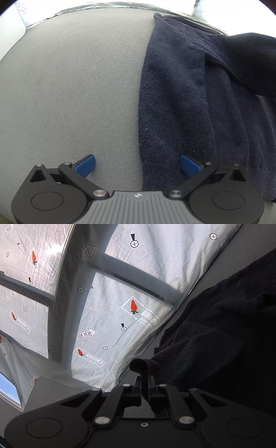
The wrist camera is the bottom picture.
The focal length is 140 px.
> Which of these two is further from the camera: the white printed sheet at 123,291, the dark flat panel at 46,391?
My answer is the dark flat panel.
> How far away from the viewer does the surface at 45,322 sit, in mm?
The depth is 710 mm.
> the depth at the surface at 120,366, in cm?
The surface at 120,366 sits about 92.0 cm away.
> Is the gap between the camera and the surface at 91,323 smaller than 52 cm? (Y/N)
N
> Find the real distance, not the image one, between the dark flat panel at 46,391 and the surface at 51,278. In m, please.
Around 0.737 m.
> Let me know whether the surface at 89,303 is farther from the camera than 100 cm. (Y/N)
N
